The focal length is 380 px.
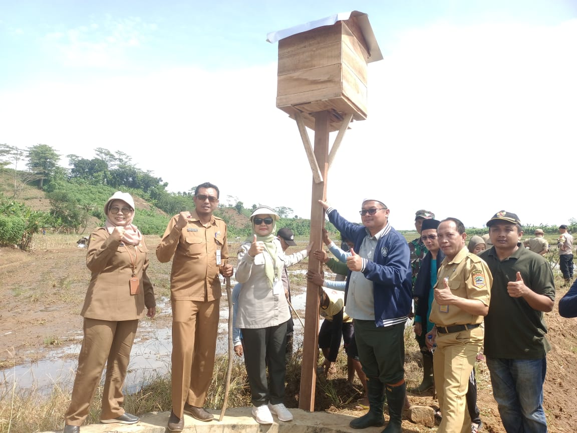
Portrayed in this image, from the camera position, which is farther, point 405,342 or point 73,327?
point 73,327

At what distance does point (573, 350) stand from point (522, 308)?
534 centimetres

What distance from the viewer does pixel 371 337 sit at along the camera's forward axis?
322cm

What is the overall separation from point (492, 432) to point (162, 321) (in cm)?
758

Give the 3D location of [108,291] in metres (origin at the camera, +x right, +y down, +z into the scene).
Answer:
(-1.49, 0.63, 3.18)

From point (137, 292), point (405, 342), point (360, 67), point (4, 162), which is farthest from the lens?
point (4, 162)

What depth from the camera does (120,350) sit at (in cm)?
328

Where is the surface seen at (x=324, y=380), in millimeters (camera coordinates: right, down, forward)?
(441, 1984, 4641)

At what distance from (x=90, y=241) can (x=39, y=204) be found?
49960mm

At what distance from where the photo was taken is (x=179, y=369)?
10.8 feet

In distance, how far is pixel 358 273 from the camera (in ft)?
11.1

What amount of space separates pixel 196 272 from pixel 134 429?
143 cm

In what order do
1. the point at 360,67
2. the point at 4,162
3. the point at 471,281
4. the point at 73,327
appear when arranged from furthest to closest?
1. the point at 4,162
2. the point at 73,327
3. the point at 360,67
4. the point at 471,281

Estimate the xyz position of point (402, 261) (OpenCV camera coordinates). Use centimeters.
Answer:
(96, 38, 323)

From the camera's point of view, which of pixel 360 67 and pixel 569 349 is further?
pixel 569 349

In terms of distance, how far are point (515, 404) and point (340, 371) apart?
244cm

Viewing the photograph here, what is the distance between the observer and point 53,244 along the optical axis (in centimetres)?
2467

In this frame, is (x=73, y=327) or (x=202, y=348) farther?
(x=73, y=327)

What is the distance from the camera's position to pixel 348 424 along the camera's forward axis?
11.4 ft

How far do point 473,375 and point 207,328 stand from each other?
2.35 m

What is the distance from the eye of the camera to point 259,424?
3449mm

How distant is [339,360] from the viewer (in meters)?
5.31

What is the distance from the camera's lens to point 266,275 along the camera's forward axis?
11.3 ft
